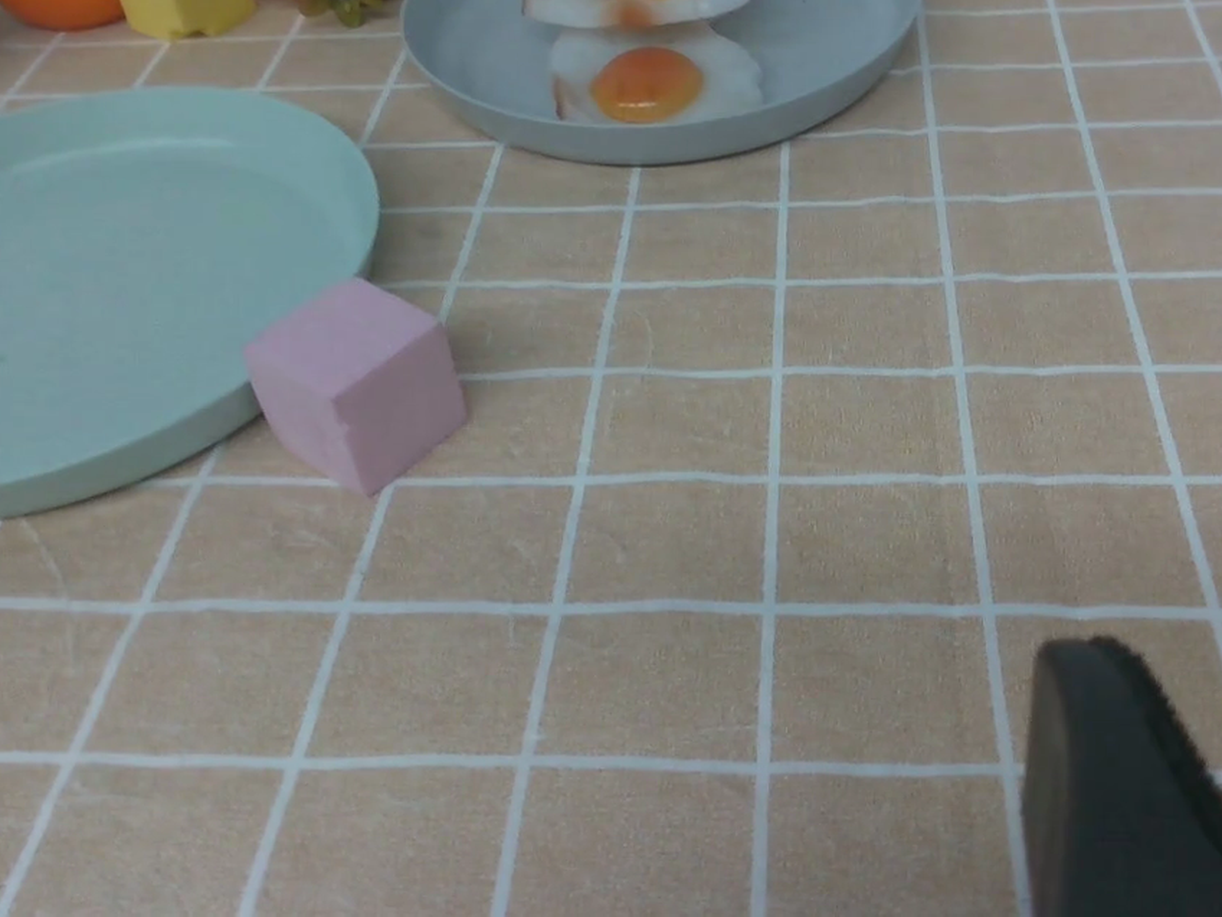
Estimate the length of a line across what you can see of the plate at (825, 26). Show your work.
Actual span ≈ 18.5 cm
Opposite edges: (405, 40), (920, 8)
Span in the image = √((920 - 405)² + (40 - 8)²) = 516 px
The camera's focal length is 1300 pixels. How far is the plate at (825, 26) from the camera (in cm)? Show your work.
Distance from the camera = focal length · actual span / span in the image = 1300 · 18.5 / 516 = 46.6 cm
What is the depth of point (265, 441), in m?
0.34
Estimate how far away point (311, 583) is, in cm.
30.5
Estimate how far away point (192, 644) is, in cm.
29.4
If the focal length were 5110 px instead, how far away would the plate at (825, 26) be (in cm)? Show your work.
Distance from the camera = focal length · actual span / span in the image = 5110 · 18.5 / 516 = 183.2 cm
